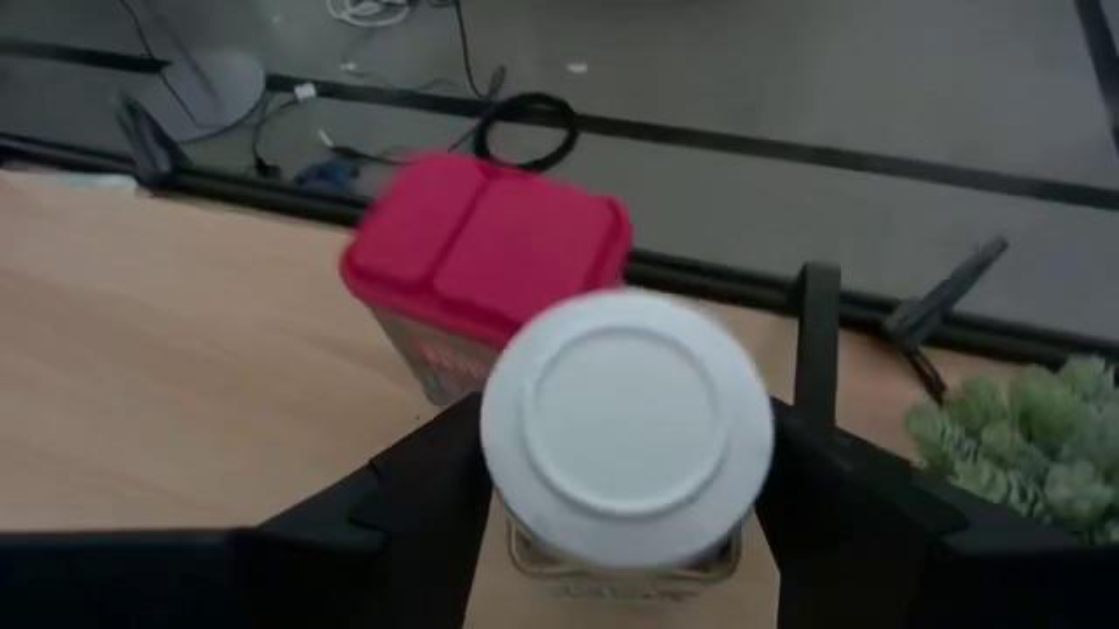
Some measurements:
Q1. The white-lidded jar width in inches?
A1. Around 1.6 inches across.

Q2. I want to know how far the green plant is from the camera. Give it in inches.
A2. Looks like 8.9 inches.

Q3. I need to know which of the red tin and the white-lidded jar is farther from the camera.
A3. Looks like the red tin.

